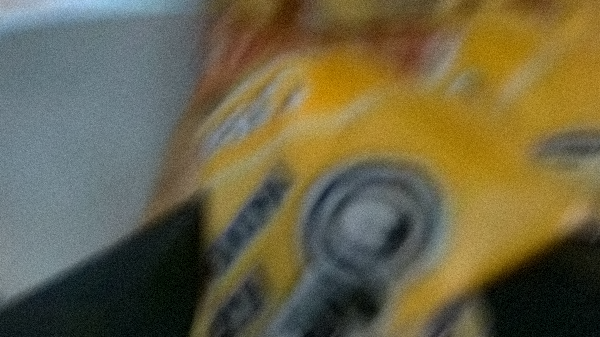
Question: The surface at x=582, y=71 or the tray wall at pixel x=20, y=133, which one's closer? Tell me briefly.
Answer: That's the surface at x=582, y=71.

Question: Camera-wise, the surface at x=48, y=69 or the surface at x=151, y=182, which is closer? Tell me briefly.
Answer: The surface at x=48, y=69 is closest.

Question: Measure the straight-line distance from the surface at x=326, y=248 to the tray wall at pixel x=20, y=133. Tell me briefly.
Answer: Somewhere around 11.1 centimetres.

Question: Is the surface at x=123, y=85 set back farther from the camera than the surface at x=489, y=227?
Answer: yes

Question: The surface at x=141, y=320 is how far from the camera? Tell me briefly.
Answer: I'd say 7.0 centimetres.

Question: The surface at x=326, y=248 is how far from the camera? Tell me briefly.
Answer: Approximately 7.6 centimetres.

